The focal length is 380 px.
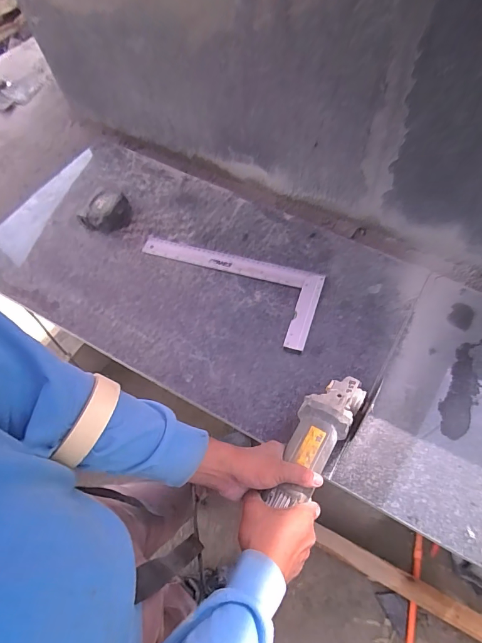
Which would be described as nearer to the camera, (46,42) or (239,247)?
(239,247)

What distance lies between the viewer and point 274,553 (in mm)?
376

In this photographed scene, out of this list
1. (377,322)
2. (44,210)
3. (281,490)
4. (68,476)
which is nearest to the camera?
(68,476)

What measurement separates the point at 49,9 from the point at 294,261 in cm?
68.9

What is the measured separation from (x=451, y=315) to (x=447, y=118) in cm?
30.4

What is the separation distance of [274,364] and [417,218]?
1.323 ft

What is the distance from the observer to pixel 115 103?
36.05 inches

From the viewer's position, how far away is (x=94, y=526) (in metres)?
0.328

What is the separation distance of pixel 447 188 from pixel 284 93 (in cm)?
32.4

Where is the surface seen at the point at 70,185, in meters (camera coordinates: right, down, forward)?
(-0.367, -0.288, 0.921)

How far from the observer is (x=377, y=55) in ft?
1.857

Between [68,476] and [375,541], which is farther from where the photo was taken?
[375,541]

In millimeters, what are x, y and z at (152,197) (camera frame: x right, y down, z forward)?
(-181, -253, 872)

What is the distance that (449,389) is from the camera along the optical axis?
22.75 inches

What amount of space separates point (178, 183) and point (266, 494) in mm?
688

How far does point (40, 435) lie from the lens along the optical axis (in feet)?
1.136

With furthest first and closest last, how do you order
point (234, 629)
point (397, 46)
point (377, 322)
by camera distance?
point (377, 322) → point (397, 46) → point (234, 629)

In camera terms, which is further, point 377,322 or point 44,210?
point 44,210

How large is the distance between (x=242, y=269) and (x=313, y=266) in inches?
5.24

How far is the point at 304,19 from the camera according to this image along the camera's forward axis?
606 mm

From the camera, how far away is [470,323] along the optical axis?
63.9 centimetres

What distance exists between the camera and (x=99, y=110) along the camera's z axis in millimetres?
963

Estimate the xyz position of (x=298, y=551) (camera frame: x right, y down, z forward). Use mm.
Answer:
(65, 261, 396)
